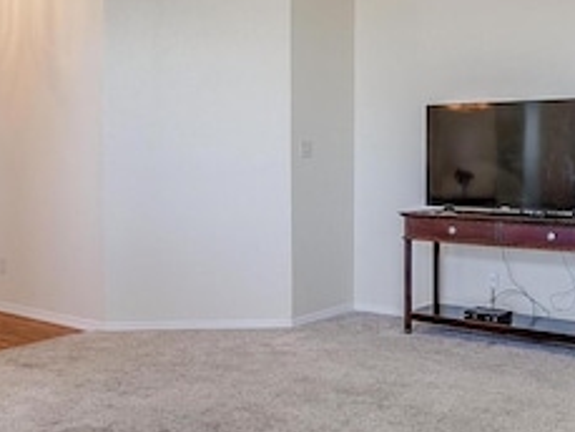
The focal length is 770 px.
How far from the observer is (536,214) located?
184 inches

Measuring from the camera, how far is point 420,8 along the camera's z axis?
18.0ft

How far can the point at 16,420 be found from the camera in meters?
3.54

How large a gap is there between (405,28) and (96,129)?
7.60ft

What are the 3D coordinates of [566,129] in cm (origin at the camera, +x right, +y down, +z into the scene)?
(169, -53, 453)

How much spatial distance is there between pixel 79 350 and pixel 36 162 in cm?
165

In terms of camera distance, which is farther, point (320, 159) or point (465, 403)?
point (320, 159)

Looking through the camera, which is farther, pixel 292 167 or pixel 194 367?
pixel 292 167

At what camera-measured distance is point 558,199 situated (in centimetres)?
458

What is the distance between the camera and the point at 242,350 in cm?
473

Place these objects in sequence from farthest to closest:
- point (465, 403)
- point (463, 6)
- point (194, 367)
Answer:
point (463, 6)
point (194, 367)
point (465, 403)

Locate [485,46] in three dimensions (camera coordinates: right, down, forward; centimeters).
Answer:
(138, -117, 517)

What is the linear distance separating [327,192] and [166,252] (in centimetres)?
123

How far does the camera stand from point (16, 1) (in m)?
5.84

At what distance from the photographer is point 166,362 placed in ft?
14.7

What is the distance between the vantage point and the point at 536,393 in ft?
12.5

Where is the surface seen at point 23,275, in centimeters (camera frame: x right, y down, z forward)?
(-194, 42, 591)

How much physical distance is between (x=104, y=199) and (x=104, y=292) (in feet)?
2.05

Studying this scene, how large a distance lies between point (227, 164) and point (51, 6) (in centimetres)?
173

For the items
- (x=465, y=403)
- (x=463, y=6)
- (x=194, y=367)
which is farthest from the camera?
(x=463, y=6)

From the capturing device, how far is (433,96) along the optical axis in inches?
215

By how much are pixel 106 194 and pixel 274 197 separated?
1.13 m
